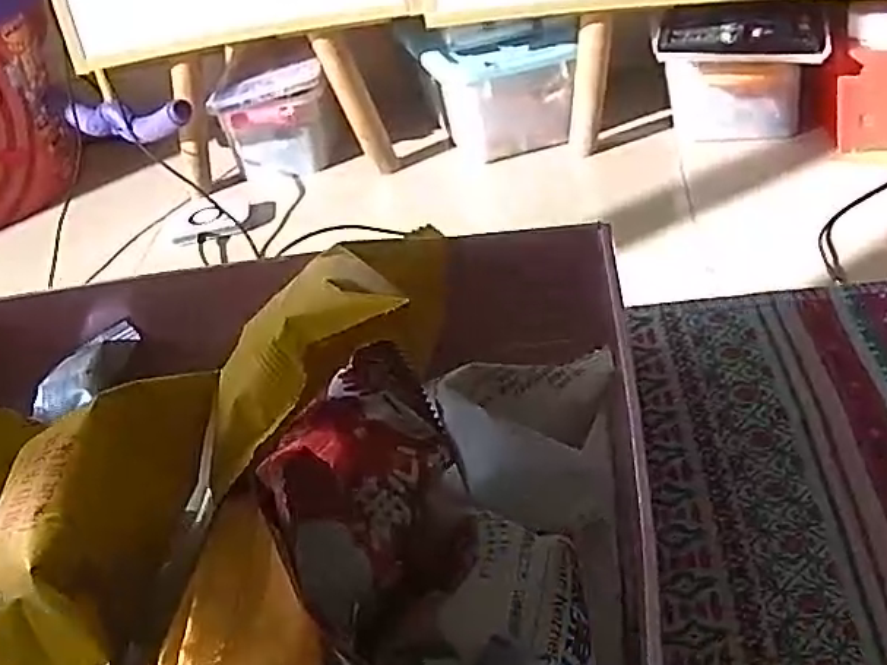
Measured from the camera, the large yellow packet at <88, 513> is 0.25 m away.
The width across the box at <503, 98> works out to 0.14 m.
